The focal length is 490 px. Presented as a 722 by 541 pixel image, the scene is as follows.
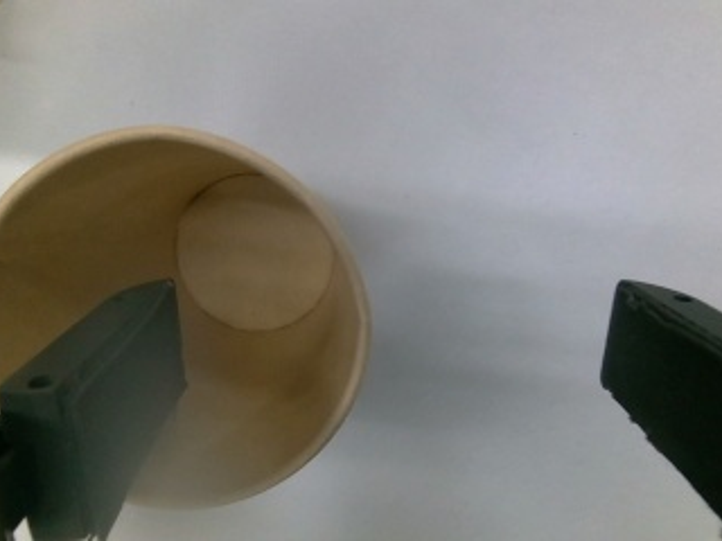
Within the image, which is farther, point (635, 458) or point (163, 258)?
point (635, 458)

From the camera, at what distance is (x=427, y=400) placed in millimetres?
176

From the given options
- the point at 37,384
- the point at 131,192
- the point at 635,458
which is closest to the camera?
the point at 37,384

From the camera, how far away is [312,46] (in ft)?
0.50

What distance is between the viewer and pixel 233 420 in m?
0.12

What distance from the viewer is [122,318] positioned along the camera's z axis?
7.6 cm

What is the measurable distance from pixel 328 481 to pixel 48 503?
0.444 feet

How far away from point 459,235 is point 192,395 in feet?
0.31

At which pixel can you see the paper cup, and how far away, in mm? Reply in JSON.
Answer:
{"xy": [256, 258], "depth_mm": 162}

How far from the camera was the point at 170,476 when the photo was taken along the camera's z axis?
8.5 centimetres

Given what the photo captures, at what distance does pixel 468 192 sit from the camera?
0.16 metres

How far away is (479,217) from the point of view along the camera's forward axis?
16.2 centimetres

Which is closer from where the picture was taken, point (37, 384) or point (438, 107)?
point (37, 384)

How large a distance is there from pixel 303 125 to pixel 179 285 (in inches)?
2.62

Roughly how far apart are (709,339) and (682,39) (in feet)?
0.40

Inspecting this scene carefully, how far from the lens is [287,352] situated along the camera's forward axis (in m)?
0.15

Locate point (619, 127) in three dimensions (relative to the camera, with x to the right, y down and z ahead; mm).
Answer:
(81, -45, 156)

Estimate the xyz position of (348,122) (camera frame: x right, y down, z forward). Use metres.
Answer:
(-0.004, -0.047, 0.156)
